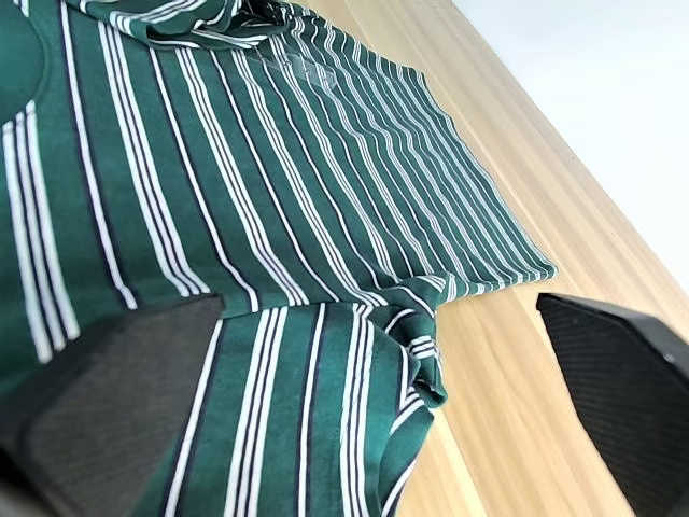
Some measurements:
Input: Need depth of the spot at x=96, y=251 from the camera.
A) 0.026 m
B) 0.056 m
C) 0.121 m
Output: C
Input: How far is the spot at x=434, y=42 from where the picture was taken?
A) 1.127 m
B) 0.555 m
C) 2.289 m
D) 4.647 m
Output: B
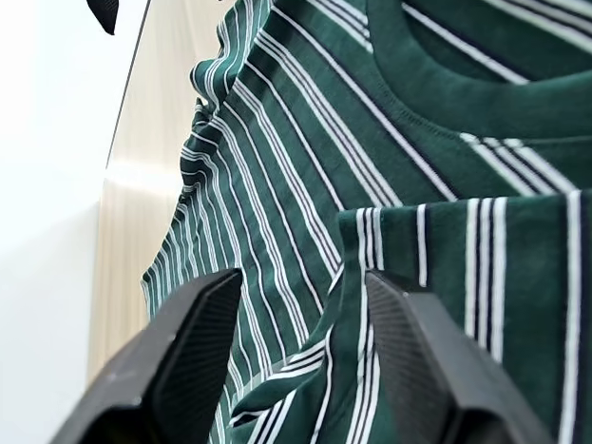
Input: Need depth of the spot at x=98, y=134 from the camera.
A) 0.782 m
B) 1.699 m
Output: A
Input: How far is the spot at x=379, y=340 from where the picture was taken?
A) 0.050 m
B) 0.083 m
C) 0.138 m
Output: B
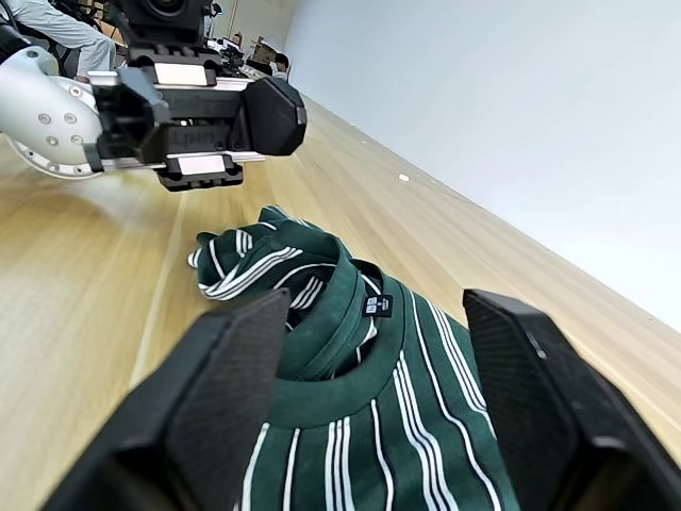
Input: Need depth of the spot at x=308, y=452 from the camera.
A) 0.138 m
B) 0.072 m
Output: A
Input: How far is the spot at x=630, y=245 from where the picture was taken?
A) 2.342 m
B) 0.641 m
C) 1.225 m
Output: B
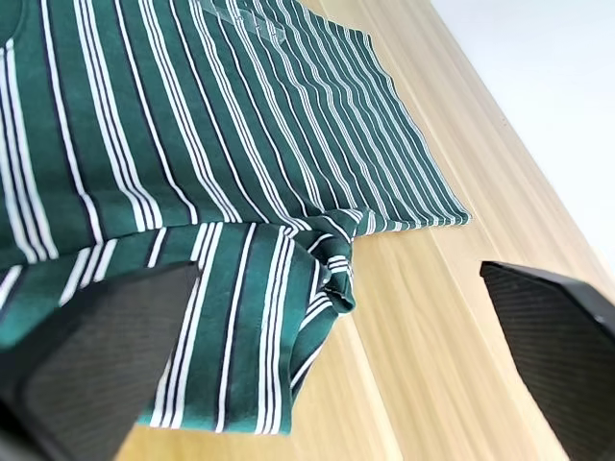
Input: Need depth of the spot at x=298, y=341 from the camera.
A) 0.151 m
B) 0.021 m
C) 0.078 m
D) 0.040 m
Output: A
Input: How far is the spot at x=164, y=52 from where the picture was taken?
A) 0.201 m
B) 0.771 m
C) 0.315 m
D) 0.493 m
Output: A
